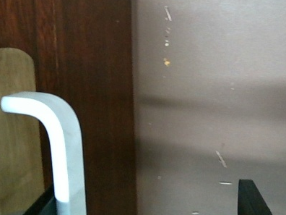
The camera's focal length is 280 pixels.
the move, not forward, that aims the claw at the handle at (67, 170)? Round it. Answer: 4 cm to the left and 3 cm up in the end effector's frame.
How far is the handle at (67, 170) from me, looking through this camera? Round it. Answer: I'd estimate 12 cm.
